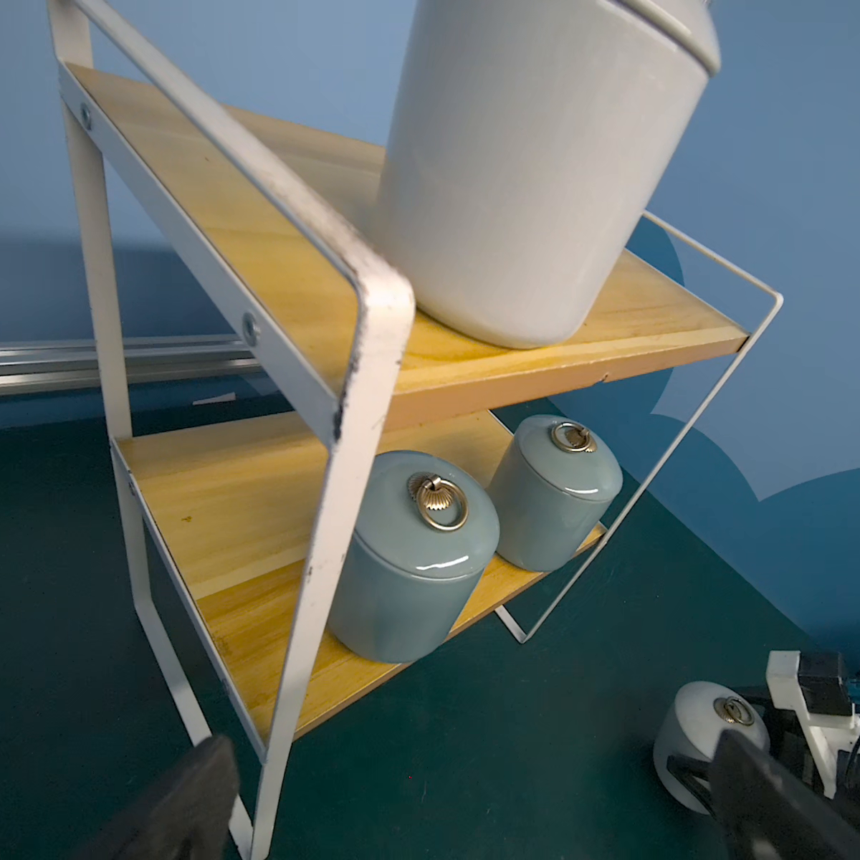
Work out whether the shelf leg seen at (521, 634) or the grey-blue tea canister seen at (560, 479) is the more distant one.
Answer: shelf leg
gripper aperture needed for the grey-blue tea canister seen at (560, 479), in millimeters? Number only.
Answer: 69
